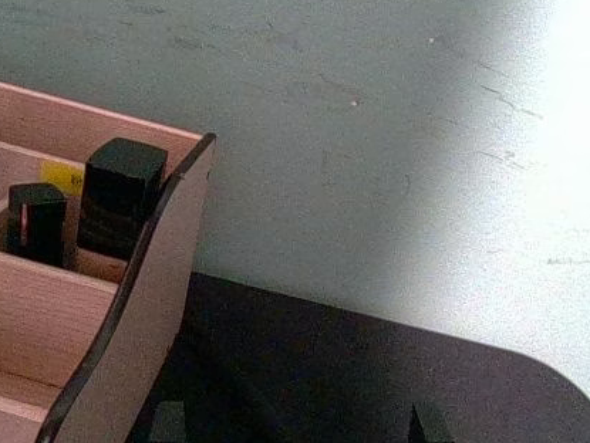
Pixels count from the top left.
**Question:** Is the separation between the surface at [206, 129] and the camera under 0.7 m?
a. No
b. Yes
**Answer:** b. Yes

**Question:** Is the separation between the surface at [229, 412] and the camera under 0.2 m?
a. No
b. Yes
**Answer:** a. No

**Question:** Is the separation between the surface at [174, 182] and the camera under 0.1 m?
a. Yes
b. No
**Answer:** b. No

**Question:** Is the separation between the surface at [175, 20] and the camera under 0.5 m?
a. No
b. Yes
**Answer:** b. Yes

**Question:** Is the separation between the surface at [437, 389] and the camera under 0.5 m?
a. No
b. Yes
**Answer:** b. Yes

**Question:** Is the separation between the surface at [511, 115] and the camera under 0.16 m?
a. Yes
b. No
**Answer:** b. No

